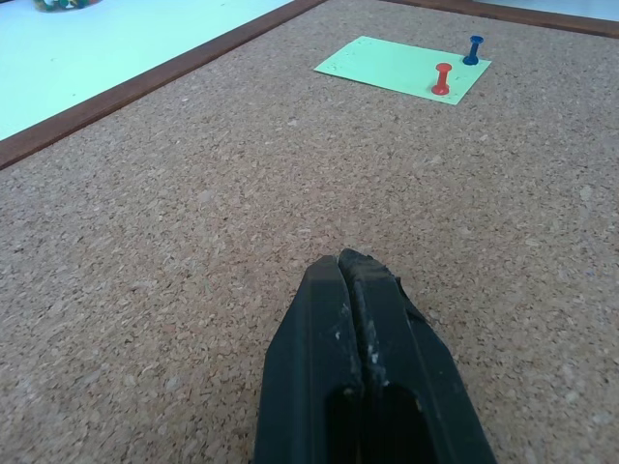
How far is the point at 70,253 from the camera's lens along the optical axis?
11.9 cm

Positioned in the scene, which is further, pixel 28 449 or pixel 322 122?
pixel 322 122

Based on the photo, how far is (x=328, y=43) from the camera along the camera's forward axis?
0.218 metres

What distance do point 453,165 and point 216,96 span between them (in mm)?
115

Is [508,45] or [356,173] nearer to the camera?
[356,173]

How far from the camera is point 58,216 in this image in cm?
13.1

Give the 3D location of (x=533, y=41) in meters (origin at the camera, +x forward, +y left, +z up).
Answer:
(0.206, -0.123, 0.107)

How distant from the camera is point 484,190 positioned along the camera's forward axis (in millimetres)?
129

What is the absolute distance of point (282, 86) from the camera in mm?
185

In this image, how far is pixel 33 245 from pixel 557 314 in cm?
15.7

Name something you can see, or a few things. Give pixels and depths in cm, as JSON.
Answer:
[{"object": "red pin", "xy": [442, 79], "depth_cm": 16.9}]

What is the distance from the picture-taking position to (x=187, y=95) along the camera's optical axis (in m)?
0.185

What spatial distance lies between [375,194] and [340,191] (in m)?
0.012

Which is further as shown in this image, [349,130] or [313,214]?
[349,130]

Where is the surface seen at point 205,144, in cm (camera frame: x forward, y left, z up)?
(15.5, 4.3, 3.7)

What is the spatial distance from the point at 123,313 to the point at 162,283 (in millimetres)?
13

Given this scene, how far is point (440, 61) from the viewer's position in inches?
7.69

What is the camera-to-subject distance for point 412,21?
0.768 ft
